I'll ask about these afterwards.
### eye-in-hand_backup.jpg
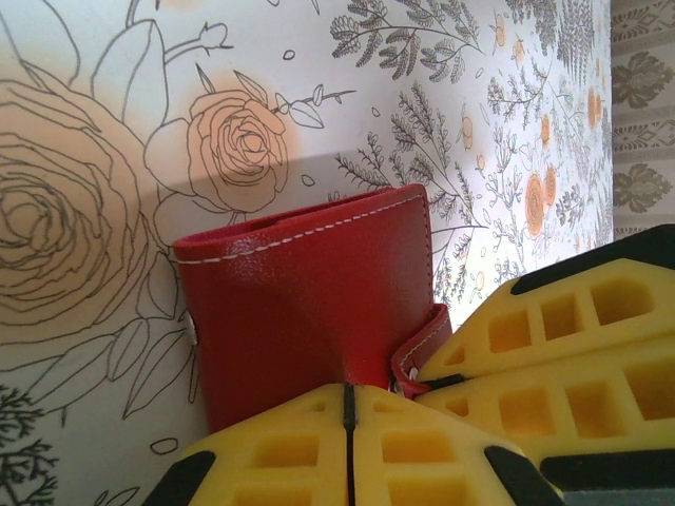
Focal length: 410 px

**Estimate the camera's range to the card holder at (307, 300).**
Roughly 3.3 inches

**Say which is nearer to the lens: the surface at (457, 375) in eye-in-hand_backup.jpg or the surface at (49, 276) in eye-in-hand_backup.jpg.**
The surface at (49, 276) in eye-in-hand_backup.jpg

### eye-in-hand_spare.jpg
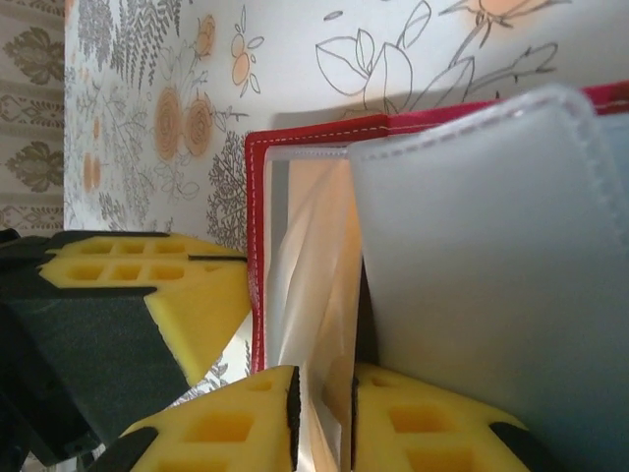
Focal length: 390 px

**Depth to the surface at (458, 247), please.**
Roughly 2.9 inches

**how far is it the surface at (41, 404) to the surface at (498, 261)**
Roughly 5.4 inches

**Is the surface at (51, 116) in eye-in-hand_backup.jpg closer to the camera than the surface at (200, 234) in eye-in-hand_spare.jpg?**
Yes

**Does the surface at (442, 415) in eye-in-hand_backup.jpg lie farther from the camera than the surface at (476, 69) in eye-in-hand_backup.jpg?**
No

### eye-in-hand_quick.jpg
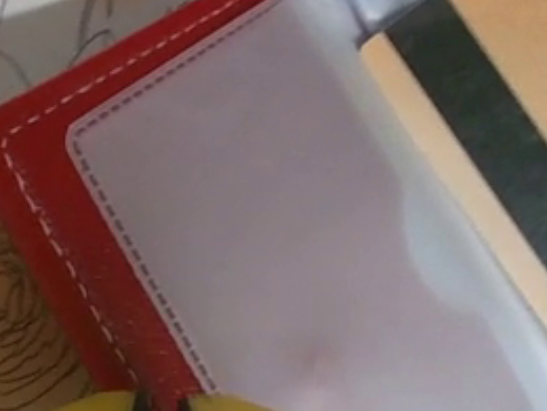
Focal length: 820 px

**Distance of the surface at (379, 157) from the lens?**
Roughly 5.2 inches

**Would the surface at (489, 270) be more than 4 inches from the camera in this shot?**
Yes

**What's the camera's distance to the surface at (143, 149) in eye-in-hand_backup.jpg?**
Roughly 2.8 inches

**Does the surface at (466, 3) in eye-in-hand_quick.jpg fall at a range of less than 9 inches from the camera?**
Yes

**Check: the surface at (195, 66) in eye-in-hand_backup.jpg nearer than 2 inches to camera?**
No

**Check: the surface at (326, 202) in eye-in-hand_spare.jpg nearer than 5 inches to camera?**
Yes

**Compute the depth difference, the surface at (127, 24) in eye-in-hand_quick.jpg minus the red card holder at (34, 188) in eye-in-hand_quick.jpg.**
Roughly 1.1 inches

